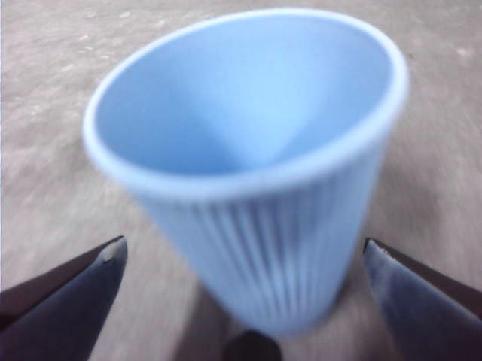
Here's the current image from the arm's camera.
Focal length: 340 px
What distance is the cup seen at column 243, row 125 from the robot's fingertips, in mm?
47

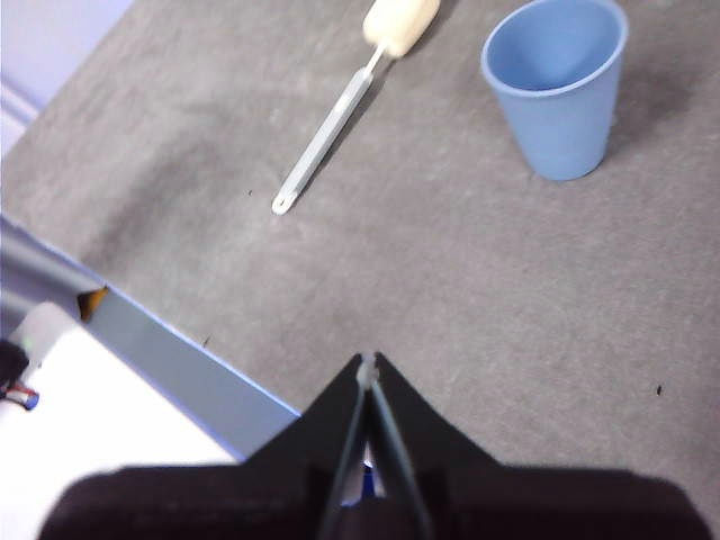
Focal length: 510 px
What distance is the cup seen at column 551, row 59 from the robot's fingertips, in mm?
305

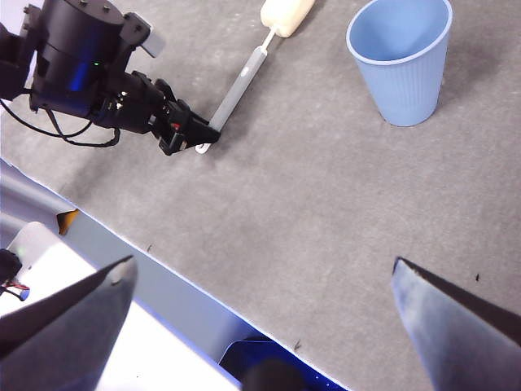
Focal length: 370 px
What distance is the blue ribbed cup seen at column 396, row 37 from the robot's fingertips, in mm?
303

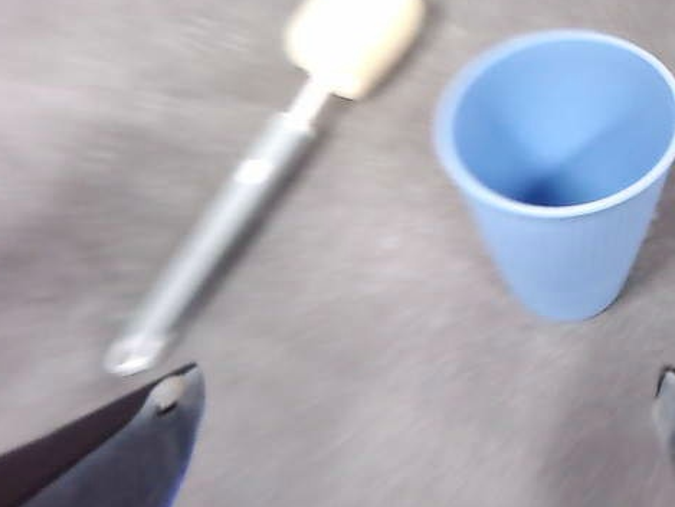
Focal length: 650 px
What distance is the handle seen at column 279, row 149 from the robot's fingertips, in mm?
268

